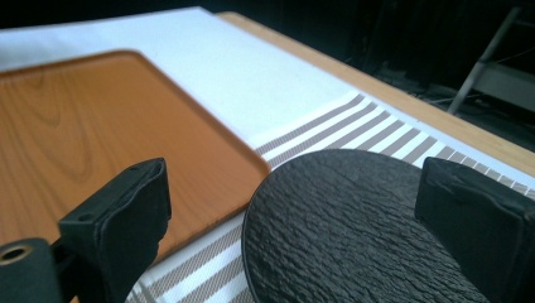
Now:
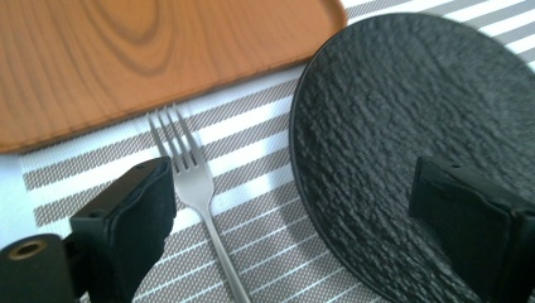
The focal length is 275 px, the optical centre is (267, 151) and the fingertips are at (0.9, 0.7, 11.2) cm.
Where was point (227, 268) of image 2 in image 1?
out of view
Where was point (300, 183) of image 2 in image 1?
out of view
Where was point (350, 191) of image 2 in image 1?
out of view
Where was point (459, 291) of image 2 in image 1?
out of view
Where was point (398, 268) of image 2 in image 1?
out of view
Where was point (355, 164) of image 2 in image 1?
[313, 281]
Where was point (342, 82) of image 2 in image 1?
[280, 214]
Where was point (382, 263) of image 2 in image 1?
out of view
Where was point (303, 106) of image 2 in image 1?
[251, 243]
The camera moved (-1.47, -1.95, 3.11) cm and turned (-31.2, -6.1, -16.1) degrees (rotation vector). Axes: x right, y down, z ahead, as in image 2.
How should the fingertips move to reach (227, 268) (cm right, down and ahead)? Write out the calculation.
In image 1: out of view, so can't triangulate
Depth by eye ≈ 16.2 cm
Right of the camera = (x − centre x) × depth ÷ focal length = (227 − 267) × 16.2 ÷ 275 = -2.4 cm
Down from the camera = (y − centre y) × depth ÷ focal length = (268 − 151) × 16.2 ÷ 275 = 6.9 cm
From the fingertips = (right, down, depth) − fingertips = (-2.4, 6.9, 16.2) − (0.9, 0.7, 11.2) = (-3.3, 6.2, 5.0) cm
Would closing now pinch that exact spot? no
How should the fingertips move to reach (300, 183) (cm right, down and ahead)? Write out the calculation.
In image 1: out of view, so can't triangulate
Depth by eye ≈ 16.1 cm
Right of the camera = (x − centre x) × depth ÷ focal length = (300 − 267) × 16.1 ÷ 275 = 1.9 cm
Down from the camera = (y − centre y) × depth ÷ focal length = (183 − 151) × 16.1 ÷ 275 = 1.9 cm
From the fingertips = (right, down, depth) − fingertips = (1.9, 1.9, 16.1) − (0.9, 0.7, 11.2) = (1.0, 1.2, 4.9) cm
Would closing now pinch that exact spot? no
